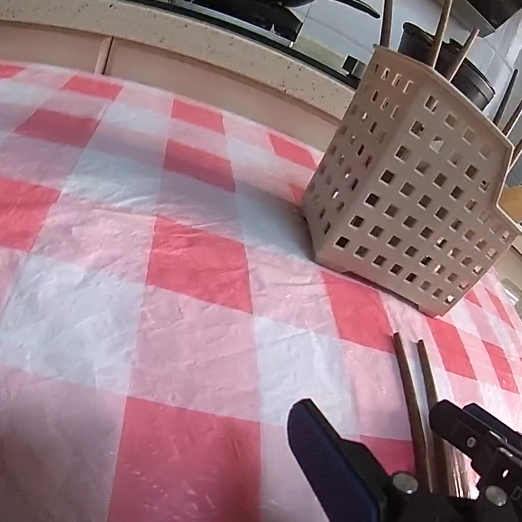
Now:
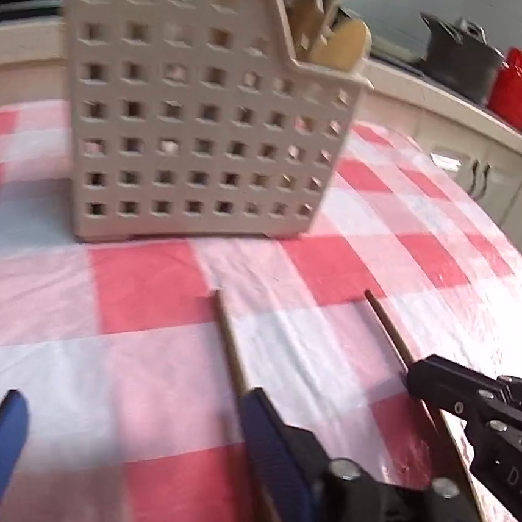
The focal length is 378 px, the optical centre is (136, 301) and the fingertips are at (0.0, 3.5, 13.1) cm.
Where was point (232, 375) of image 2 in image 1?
[408, 396]
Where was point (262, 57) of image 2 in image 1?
[483, 192]
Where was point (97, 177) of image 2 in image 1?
[359, 221]
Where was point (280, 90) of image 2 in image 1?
[481, 217]
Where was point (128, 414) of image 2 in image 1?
[360, 401]
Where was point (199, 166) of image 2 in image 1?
[416, 244]
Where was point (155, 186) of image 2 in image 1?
[385, 245]
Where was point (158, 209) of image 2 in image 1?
[376, 261]
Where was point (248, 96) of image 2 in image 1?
[464, 213]
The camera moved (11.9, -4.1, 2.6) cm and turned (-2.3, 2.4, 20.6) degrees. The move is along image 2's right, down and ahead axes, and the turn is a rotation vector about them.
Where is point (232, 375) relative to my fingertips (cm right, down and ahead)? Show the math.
Match in image 1: (408, 396)
Lens distortion: too large to triangulate
Estimated depth ~ 15.2 cm
Right of the camera ~ 4.0 cm
Down from the camera ~ 3.1 cm
From the fingertips = (right, down, depth) - fingertips = (4.0, 3.1, 15.2) - (0.0, 3.5, 13.1) = (4.0, -0.4, 2.1) cm
Would the fingertips close on that exact spot? no
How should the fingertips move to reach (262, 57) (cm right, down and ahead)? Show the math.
Match in image 1: (483, 192)
Lens distortion: too large to triangulate
Estimated depth ~ 12.9 cm
Right of the camera ~ 5.4 cm
Down from the camera ~ -10.4 cm
From the fingertips = (right, down, depth) - fingertips = (5.4, -10.4, 12.9) - (0.0, 3.5, 13.1) = (5.4, -13.9, -0.2) cm
Would the fingertips close on that exact spot? no
